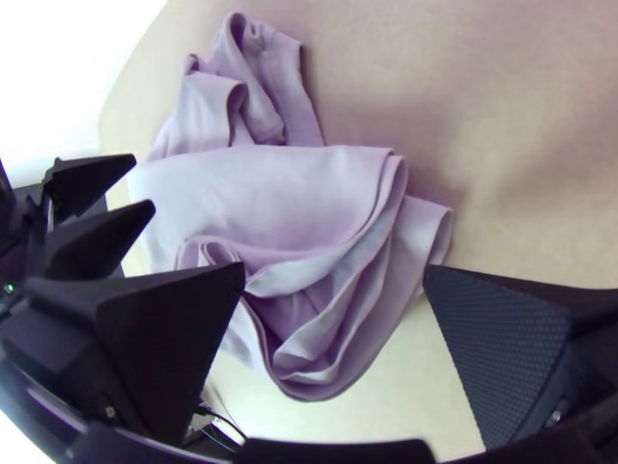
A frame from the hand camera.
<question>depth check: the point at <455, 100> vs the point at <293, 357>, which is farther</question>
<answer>The point at <293, 357>, it's more distant.</answer>
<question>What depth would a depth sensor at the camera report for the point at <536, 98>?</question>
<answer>Looks like 8.5 cm.</answer>
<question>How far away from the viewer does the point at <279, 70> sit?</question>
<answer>The point at <279, 70> sits about 15.9 cm away.</answer>
